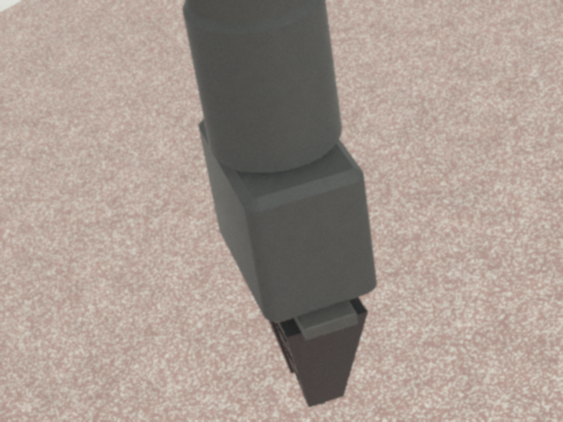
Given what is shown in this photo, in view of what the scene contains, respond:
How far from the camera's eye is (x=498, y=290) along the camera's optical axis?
2.411 metres

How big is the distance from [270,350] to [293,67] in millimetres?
1968

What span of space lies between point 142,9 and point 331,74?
12.107 feet

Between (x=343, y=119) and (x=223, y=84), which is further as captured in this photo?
(x=343, y=119)

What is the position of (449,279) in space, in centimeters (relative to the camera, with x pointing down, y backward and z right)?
(12.2, -248.2, 30.2)

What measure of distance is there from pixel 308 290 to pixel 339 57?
9.620 feet

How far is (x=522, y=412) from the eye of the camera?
83.45 inches

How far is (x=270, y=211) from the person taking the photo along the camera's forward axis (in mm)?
519

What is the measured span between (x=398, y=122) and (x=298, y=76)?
2568 mm

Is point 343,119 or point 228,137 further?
point 343,119

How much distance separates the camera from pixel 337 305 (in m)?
0.558

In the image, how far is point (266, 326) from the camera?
8.251 ft

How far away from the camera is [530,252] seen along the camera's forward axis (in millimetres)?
2483

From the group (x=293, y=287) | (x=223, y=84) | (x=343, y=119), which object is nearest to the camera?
(x=223, y=84)

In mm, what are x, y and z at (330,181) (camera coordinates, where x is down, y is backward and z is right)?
(-11, -523, 18)

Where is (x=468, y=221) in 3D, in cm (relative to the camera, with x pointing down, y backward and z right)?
(1.9, -263.1, 35.5)

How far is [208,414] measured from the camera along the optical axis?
2.337 m

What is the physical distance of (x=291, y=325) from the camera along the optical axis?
561 millimetres

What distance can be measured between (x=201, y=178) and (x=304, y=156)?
257.1 cm

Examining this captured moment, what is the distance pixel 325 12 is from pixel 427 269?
80.36 inches

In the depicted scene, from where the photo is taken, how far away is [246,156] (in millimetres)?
524

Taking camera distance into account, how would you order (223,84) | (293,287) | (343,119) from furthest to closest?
(343,119)
(293,287)
(223,84)
